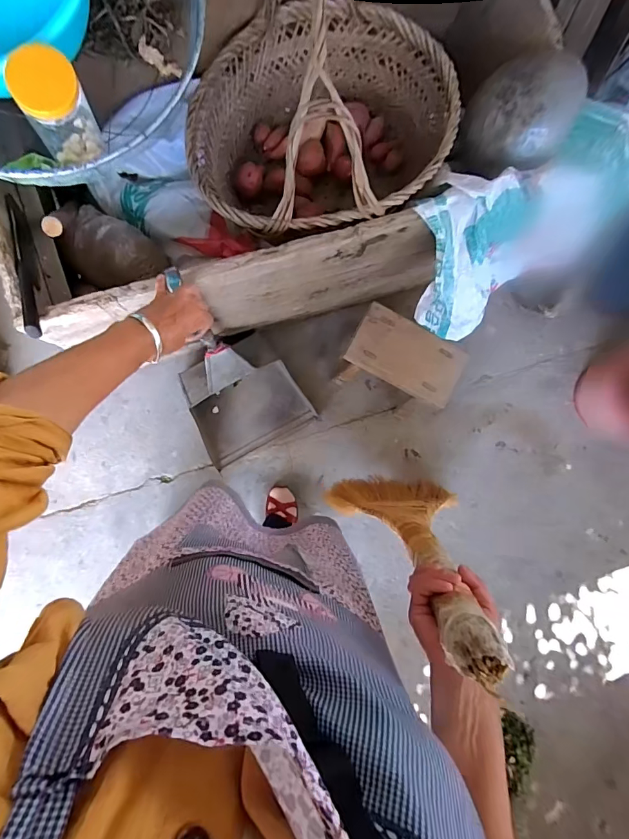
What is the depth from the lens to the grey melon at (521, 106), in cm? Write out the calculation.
Opposite edges: (563, 48), (482, 176)
Physical size across the line of sight ≈ 26.8 cm
Apparent size = √((563 − 482)² + (176 − 48)²) = 151 px
Focal length ≈ 410 px
Distance = focal length × physical size ÷ apparent size = 410 × 26.8 ÷ 151 = 72.8 cm
